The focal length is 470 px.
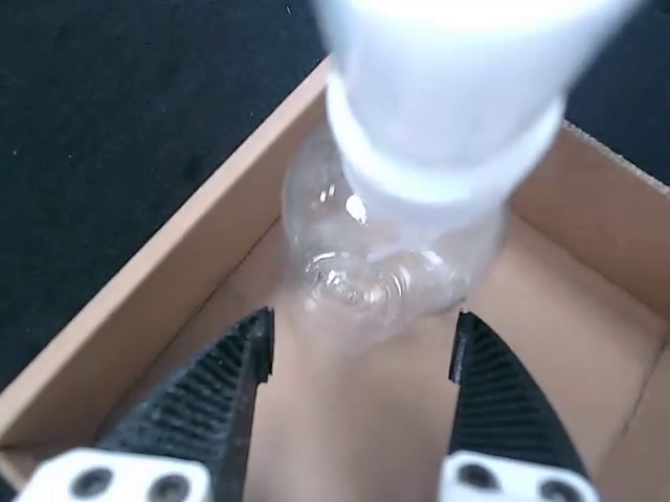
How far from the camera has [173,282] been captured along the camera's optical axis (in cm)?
12.9

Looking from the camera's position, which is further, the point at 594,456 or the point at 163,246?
the point at 594,456

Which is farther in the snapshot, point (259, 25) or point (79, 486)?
point (259, 25)

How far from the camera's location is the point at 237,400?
88 mm

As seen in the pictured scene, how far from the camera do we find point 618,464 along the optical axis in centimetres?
14.9

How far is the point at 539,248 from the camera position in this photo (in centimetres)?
17.0

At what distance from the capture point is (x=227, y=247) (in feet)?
0.477

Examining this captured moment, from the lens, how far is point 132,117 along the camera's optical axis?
6.96 inches

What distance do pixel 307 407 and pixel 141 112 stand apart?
0.122m

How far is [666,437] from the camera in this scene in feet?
0.451

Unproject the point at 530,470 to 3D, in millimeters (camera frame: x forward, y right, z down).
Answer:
(77, 32, 36)

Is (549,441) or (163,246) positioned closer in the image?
(549,441)

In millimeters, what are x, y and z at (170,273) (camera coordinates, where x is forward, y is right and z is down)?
(123, -41, 7)

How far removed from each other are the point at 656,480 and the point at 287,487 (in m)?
0.107

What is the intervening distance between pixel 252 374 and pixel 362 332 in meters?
0.065

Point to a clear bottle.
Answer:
(386, 261)

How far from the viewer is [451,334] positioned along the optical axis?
0.532ft

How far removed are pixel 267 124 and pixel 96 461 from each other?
8.6 centimetres
